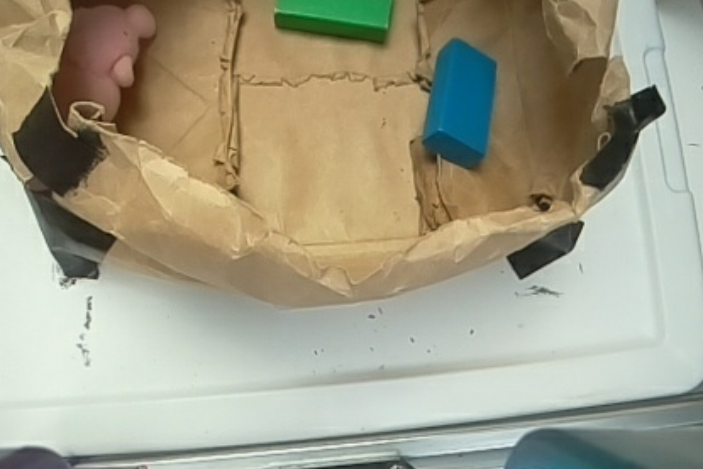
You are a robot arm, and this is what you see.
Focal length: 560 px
Physically, the blue block at (463, 87) is about 0.062 meters in length.
In this image, the depth of the blue block at (463, 87) is roughly 0.277 meters.
The distance between the lens and the green block at (327, 2) is 0.293 meters.
The straight-line distance between the green block at (327, 2) and the blue block at (463, 87) is 0.085 meters.
